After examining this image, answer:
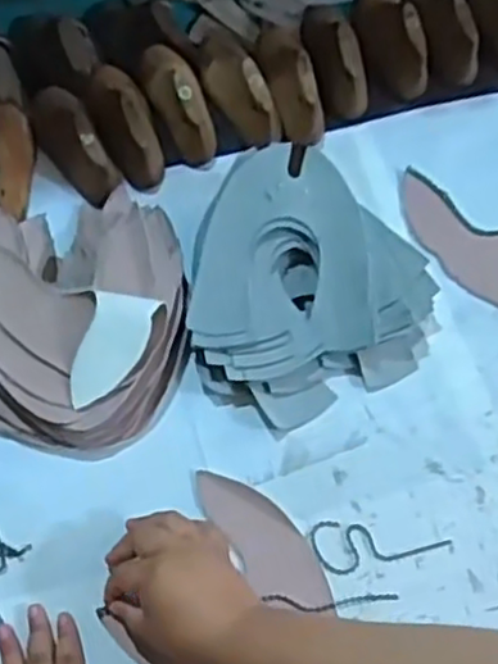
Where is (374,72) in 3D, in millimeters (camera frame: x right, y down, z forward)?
(121, -246, 894)

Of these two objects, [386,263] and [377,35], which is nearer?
[386,263]

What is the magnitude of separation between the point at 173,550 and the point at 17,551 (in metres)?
0.153

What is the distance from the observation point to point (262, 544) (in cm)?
64.6

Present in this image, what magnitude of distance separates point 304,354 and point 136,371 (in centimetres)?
14.3

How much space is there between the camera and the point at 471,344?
2.459 feet

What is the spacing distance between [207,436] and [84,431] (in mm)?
103

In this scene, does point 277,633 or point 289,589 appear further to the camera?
point 289,589

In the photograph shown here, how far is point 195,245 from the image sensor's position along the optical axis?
0.762 m

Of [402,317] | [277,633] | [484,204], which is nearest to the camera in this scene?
[277,633]

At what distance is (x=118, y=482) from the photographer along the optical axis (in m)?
0.666

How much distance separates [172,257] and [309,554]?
0.909 ft

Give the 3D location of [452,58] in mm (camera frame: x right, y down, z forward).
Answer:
(191, -251, 870)

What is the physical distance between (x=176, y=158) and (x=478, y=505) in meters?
0.427

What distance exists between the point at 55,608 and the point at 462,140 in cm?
59.7

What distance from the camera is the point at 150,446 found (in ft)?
2.241

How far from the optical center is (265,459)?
0.683 metres

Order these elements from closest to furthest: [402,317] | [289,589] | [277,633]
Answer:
[277,633] → [289,589] → [402,317]

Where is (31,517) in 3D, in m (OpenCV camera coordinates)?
(-0.176, 0.150, 0.650)

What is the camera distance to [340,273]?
28.51 inches

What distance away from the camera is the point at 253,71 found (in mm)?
818

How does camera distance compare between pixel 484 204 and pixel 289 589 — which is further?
pixel 484 204

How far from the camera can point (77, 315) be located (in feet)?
2.210
